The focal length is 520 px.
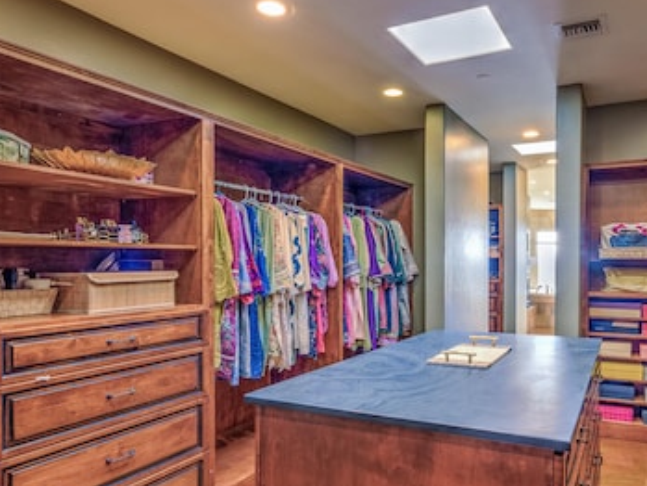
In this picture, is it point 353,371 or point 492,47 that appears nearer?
point 353,371

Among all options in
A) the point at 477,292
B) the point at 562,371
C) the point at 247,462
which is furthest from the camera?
the point at 477,292

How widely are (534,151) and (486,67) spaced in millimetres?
3133

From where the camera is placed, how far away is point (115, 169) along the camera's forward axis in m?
2.30

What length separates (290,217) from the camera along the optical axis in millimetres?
3346

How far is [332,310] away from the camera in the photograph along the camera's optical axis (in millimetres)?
3729

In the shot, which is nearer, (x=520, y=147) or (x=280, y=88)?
(x=280, y=88)

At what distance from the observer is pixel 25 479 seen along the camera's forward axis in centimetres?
183

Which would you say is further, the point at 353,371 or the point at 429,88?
the point at 429,88

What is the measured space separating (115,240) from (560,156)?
3.13 meters

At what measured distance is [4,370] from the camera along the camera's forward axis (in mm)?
1807

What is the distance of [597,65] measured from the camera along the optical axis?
3.32m

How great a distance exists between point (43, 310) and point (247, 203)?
4.27ft

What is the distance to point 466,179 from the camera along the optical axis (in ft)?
16.0

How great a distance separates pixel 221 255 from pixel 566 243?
2485 millimetres

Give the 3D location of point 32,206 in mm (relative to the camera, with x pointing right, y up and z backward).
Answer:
(-1341, 160, -2455)

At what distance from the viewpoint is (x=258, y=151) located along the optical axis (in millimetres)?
3396

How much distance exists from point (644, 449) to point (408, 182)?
111 inches

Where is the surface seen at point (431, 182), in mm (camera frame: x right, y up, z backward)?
(915, 499, -4351)

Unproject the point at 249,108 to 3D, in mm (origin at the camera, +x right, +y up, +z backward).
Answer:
(-551, 1004, -3984)

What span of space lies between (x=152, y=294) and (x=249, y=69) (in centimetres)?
179

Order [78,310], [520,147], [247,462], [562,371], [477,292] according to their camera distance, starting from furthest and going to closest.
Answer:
[520,147], [477,292], [247,462], [78,310], [562,371]

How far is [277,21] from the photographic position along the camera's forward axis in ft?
9.25
